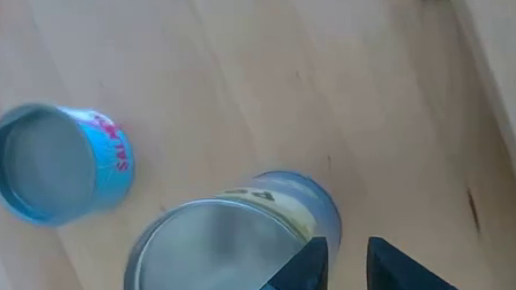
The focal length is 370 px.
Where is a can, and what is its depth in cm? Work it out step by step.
Pixel: (59, 148)
Edges: (53, 224), (66, 108)
Size in pixels = √((66 − 53)² + (224 − 108)²) = 117 px
Physical size ≈ 6.4 cm
Distance = focal length × physical size ÷ size in pixels = 370 × 6.4 ÷ 117 = 20.2 cm
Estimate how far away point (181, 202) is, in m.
0.22
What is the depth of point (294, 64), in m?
0.20
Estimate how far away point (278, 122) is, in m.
0.21
